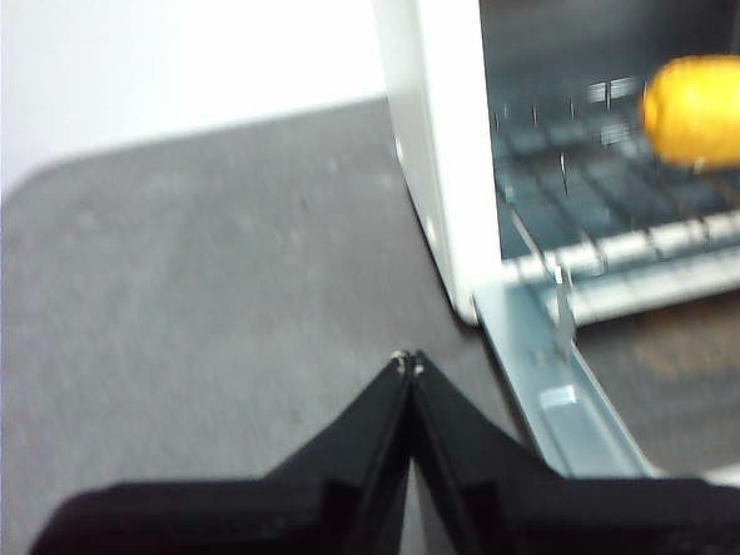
Centering the tool tip on the corn at column 733, row 109 calls for a sideways translation of 142 millimetres right.
To aim directly at the corn at column 733, row 109, the end effector must shift, in its own camera frame, up.
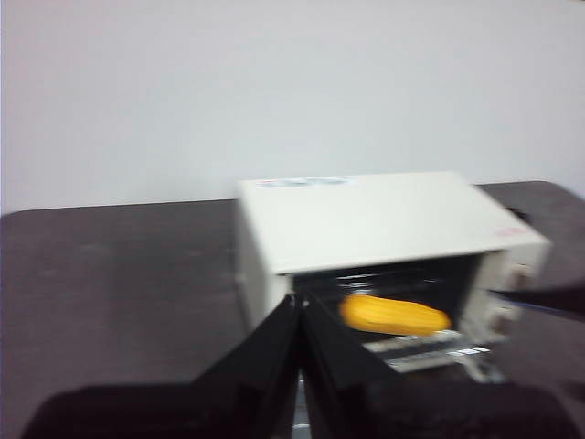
Centering the tool tip on the oven at column 366, row 219 calls for a sideways translation of 82 millimetres right.
